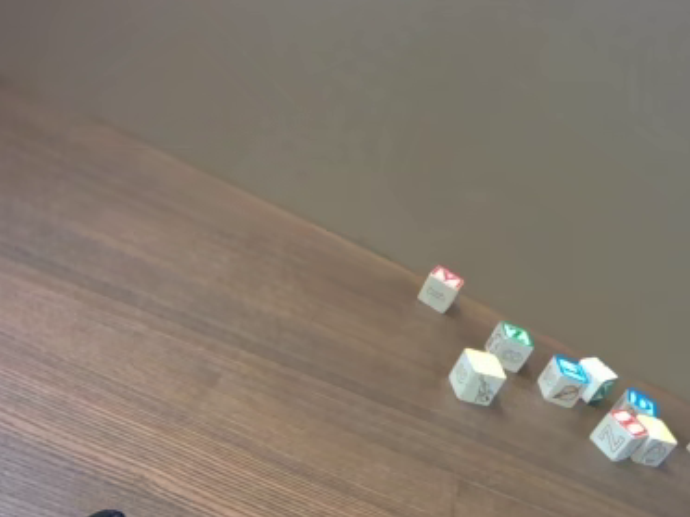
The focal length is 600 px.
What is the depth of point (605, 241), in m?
0.605
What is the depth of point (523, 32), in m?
0.523
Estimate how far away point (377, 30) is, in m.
0.531
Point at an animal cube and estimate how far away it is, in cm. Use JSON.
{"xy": [477, 375], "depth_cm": 45.7}
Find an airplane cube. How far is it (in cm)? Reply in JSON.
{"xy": [564, 377], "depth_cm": 52.1}
